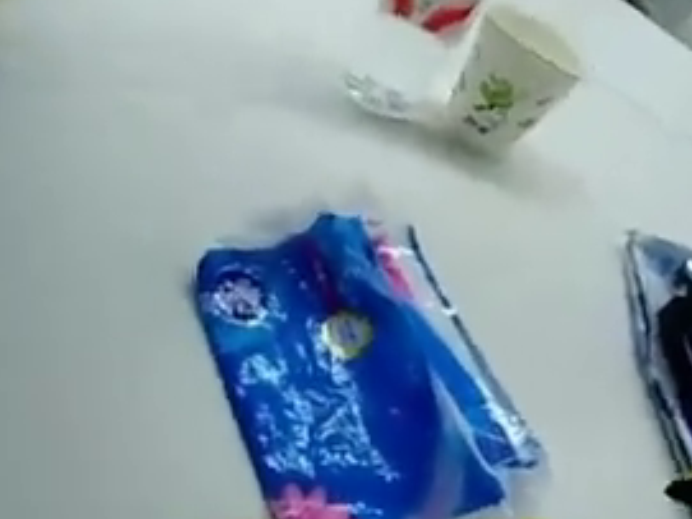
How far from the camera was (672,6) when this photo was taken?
98.09 inches

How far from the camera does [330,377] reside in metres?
0.196

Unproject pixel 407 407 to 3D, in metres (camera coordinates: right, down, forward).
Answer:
(0.022, 0.053, 0.188)

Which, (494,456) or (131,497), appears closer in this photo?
(131,497)

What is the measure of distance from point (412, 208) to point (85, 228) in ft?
0.531

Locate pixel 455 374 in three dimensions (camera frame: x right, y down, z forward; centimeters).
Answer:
(4.4, 4.6, 21.1)

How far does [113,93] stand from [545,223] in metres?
0.261

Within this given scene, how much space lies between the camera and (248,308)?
0.667 feet

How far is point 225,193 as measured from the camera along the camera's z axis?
0.800ft

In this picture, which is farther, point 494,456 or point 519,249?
point 519,249

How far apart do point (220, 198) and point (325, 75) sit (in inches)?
5.22

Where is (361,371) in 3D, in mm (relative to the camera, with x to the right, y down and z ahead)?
(6, 41, 197)

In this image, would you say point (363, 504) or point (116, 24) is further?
point (116, 24)

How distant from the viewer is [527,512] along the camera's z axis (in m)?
0.197

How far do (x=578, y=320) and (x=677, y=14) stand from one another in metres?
3.250

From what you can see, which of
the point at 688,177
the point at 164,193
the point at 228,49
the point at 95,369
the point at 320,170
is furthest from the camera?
the point at 688,177

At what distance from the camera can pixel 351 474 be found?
17.6 centimetres

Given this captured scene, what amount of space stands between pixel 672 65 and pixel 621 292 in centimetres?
71.9

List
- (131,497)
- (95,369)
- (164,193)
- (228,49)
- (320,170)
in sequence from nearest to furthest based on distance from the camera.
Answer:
(131,497) → (95,369) → (164,193) → (320,170) → (228,49)

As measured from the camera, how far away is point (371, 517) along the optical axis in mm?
166

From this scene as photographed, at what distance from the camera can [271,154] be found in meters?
0.269

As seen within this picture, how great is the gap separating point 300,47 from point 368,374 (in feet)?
0.775

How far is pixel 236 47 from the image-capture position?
0.316m
